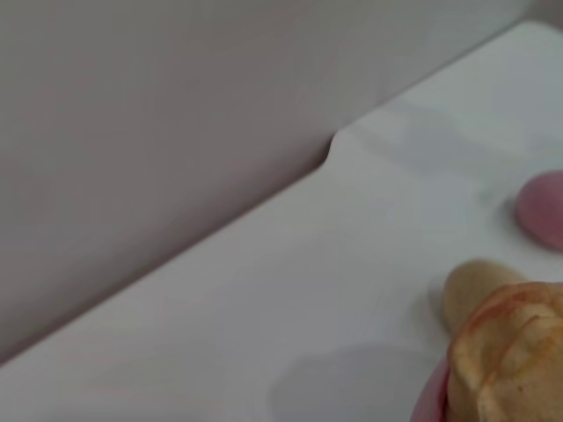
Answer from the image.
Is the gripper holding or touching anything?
No gripper fingers can be clearly seen, so it isn't possible to tell whether anything is being held.
Estimate how far from the lens the spot at (531, 78) is. Roughly is fine.
601 mm
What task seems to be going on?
The robot may be picking up or arranging small objects on a white surface, but the exact task isn't clear.
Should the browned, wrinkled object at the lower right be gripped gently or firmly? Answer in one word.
Gently
The spot at (340, 309) — depth? Roughly is fine.
367 mm
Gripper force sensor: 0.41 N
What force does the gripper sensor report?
The gripper force sensor reports 0.41 N.
